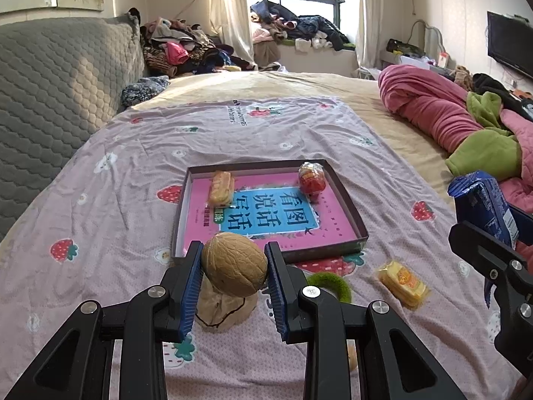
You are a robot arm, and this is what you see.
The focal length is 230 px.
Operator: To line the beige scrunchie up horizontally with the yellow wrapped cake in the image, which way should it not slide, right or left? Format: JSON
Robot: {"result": "left"}
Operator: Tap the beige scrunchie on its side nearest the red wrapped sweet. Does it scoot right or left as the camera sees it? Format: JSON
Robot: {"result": "left"}
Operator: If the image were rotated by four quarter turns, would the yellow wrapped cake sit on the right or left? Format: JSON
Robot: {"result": "right"}
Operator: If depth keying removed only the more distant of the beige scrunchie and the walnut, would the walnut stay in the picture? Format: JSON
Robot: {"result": "yes"}
